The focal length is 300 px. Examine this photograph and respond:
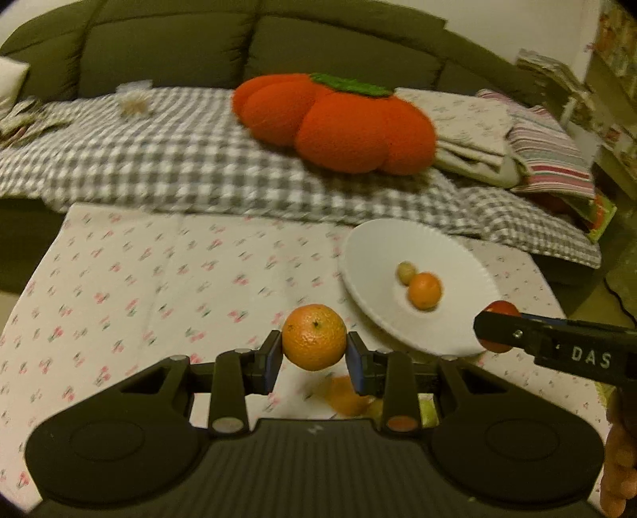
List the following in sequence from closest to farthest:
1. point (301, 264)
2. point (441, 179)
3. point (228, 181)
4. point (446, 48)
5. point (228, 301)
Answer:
point (228, 301) < point (301, 264) < point (228, 181) < point (441, 179) < point (446, 48)

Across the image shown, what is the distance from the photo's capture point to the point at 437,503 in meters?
0.036

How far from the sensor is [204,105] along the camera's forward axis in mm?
562

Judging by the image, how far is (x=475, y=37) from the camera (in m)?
0.803

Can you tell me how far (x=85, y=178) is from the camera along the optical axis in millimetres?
319

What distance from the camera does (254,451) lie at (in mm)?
52

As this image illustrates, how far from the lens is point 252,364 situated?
10.8cm

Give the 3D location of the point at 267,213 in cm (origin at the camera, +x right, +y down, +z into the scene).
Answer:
(-6.3, -7.2, 38.5)

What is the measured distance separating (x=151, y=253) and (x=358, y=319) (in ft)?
0.815

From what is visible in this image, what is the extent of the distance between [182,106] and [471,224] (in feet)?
2.065

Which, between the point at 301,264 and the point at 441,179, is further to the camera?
the point at 441,179

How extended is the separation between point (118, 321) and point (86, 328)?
0.123 feet

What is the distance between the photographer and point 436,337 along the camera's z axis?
28.2 cm

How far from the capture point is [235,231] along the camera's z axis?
1.204 ft

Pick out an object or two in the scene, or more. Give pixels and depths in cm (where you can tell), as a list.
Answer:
- big orange pumpkin cushion (339, 119): 35.9 cm
- checked blanket (179, 159): 36.1 cm
- tomato (502, 309)
- white plate (370, 255): 34.6 cm

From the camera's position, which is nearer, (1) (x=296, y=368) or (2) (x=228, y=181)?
(1) (x=296, y=368)

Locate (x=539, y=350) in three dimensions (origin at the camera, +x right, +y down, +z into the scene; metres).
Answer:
(0.111, 0.041, 0.112)

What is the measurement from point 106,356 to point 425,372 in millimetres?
259
